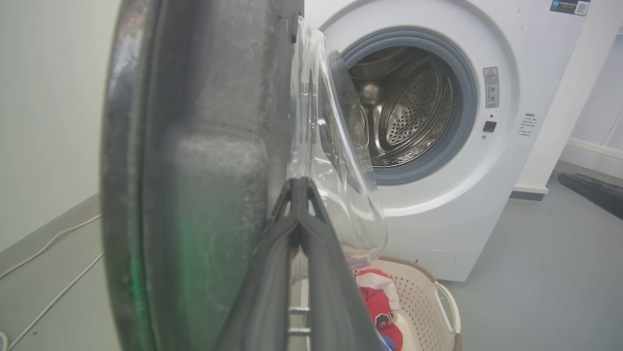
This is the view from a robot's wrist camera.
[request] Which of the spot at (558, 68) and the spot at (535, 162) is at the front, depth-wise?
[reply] spot at (558, 68)
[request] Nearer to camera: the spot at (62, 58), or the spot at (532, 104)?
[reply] spot at (532, 104)
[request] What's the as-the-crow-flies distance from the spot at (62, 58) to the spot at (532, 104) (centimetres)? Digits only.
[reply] 127.1
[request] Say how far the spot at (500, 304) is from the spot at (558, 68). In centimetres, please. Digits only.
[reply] 62.4
